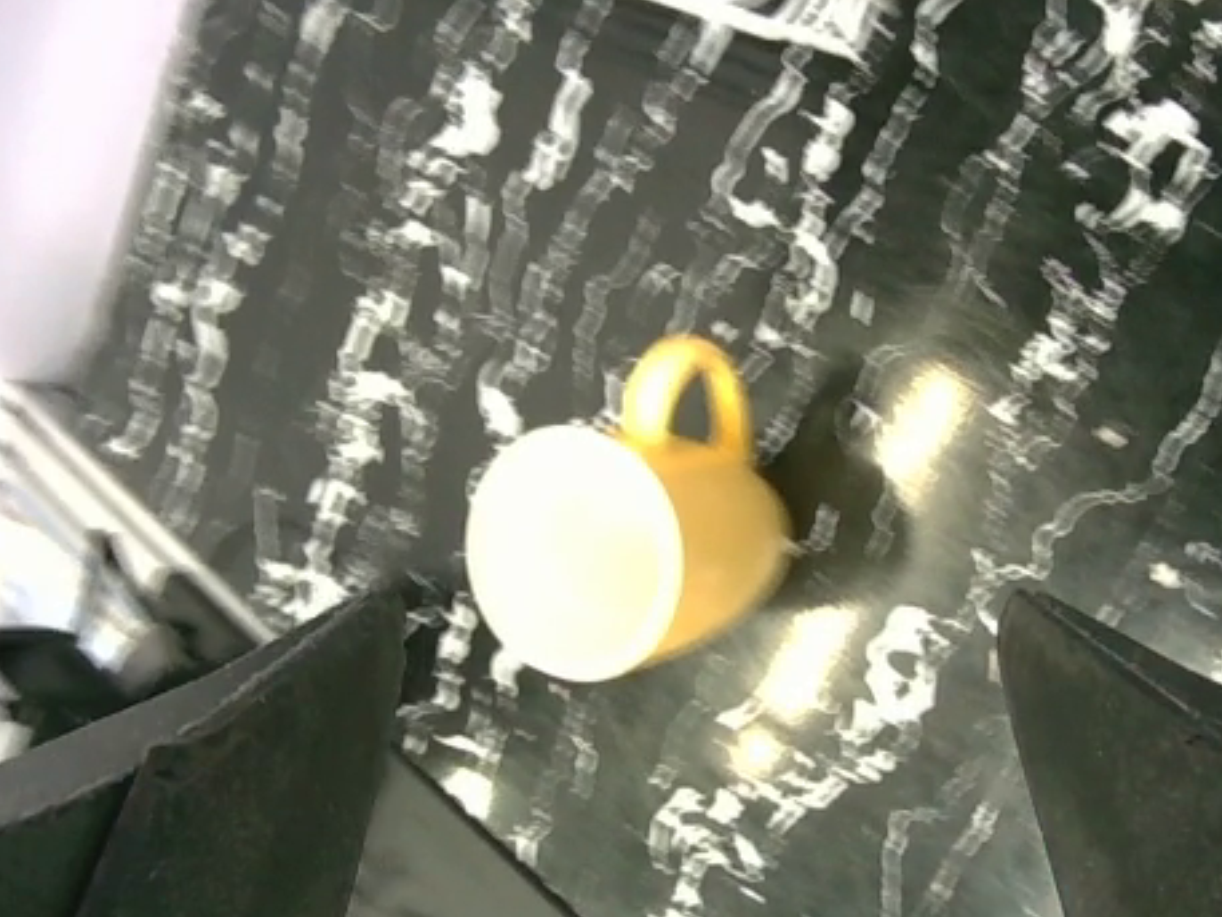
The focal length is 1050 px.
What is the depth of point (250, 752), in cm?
10.0
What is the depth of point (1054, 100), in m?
0.358
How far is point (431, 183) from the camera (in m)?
0.504
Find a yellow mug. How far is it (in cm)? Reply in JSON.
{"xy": [613, 549], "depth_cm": 33.2}
